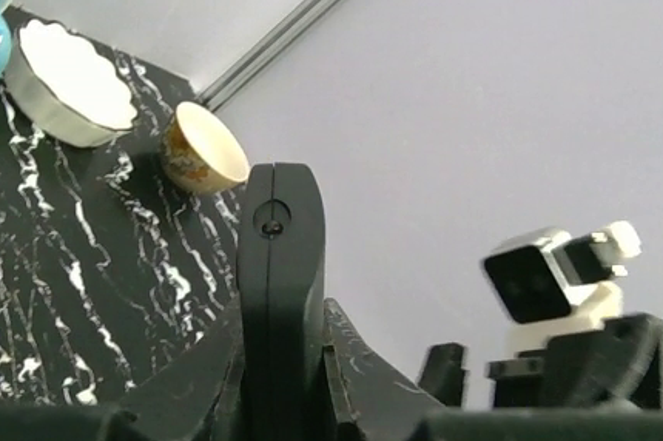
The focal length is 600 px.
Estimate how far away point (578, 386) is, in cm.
23.0
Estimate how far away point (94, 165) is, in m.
0.60
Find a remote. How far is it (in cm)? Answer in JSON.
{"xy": [282, 259], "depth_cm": 8.9}
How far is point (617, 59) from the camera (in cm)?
72.1
